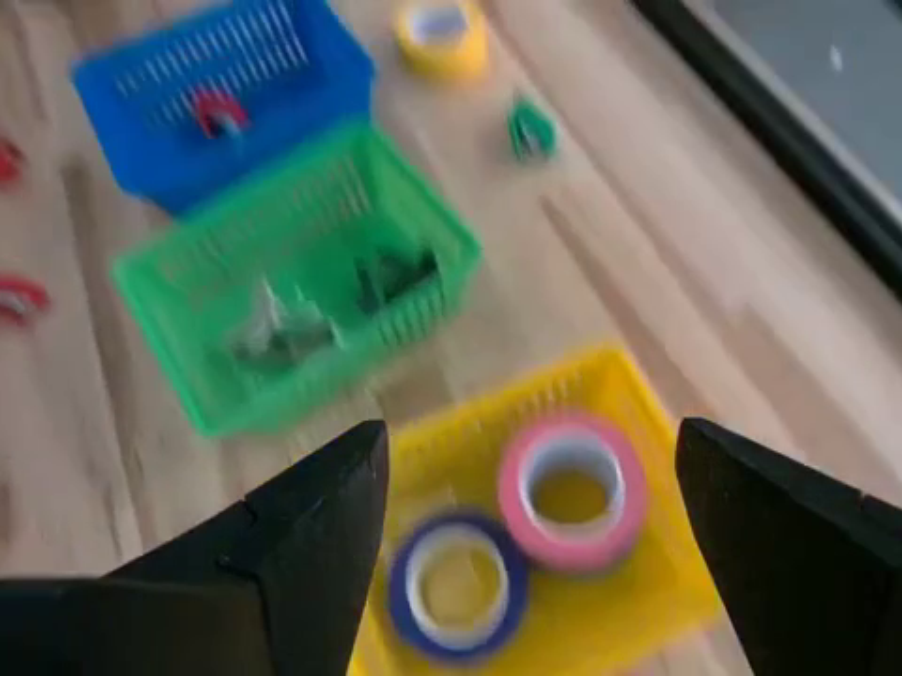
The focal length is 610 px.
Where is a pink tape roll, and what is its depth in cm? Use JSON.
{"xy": [572, 442], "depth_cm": 25.6}
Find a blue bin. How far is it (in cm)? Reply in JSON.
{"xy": [267, 53], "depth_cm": 41.0}
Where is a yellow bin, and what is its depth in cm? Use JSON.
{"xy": [600, 620], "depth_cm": 26.9}
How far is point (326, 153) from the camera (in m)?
0.325
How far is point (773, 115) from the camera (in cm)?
36.8
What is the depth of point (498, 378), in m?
0.322
